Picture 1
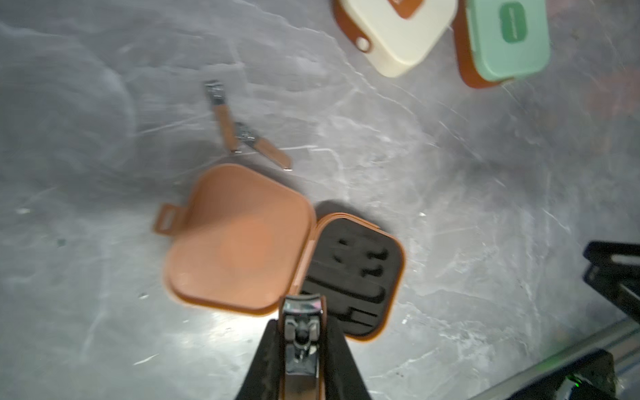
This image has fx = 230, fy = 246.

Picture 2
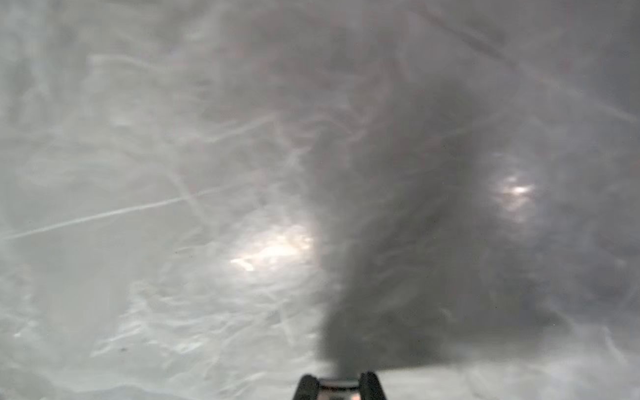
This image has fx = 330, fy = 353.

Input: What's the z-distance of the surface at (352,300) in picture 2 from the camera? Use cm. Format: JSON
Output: {"answer_cm": 9.5}
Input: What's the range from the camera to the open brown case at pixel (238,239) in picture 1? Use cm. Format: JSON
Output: {"answer_cm": 19.4}
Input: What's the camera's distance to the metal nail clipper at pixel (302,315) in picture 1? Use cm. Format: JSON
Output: {"answer_cm": 8.2}
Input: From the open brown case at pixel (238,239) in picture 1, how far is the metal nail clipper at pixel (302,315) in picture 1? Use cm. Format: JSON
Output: {"answer_cm": 12.9}
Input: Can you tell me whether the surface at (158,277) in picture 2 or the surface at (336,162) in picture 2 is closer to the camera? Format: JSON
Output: {"answer": "surface at (336,162) in picture 2"}
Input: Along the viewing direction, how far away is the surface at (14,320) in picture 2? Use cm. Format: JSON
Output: {"answer_cm": 12.4}
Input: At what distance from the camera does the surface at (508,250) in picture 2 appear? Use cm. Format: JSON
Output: {"answer_cm": 8.1}
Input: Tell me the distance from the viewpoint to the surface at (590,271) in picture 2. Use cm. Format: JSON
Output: {"answer_cm": 8.0}
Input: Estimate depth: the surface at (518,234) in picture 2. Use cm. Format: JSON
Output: {"answer_cm": 7.9}
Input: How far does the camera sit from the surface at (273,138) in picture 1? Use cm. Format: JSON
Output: {"answer_cm": 21.5}
